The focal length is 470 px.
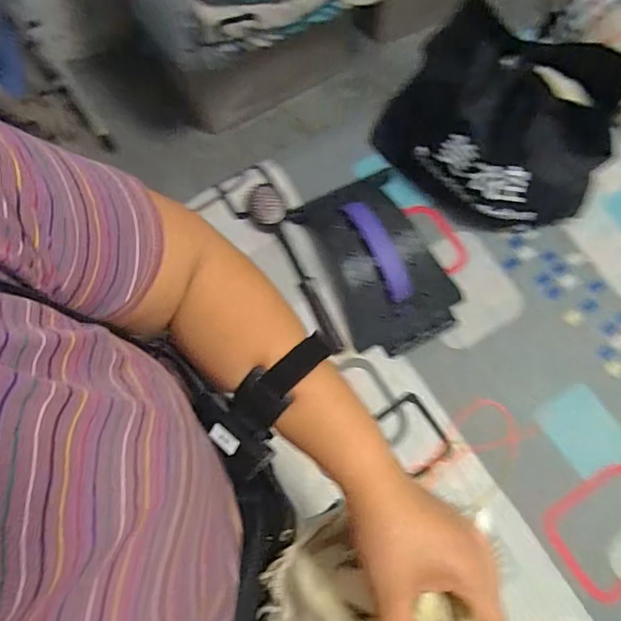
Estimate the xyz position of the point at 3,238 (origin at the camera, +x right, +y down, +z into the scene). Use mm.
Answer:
(-121, -28, 189)

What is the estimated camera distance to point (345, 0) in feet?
4.29

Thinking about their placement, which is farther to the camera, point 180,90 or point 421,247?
point 180,90

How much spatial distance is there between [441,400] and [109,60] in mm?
1629

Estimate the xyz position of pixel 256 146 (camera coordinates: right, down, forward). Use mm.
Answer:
(-192, -590, 1725)

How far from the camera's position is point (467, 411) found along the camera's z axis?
33.08 inches

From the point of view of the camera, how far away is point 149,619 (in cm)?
21.8

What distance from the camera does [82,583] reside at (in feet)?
0.60

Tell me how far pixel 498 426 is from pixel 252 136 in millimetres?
1345

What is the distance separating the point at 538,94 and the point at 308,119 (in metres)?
1.04

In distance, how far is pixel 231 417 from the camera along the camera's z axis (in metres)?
0.35

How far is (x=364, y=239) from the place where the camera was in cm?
86.3

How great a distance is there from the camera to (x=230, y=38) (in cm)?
119.8

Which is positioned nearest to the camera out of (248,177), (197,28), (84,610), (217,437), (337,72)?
(84,610)

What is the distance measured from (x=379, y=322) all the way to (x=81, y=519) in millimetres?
716

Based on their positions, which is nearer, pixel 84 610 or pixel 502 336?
pixel 84 610

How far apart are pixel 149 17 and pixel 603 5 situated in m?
1.05

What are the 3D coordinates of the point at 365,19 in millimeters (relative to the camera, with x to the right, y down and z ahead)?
(184, -968, 1592)

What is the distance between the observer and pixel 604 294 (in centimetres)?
92.2

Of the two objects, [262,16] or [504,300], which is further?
[262,16]

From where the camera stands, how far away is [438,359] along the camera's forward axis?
2.859ft

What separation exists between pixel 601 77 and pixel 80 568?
0.94 m

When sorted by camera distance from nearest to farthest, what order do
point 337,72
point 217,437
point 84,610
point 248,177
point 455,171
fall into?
point 84,610 → point 217,437 → point 455,171 → point 248,177 → point 337,72
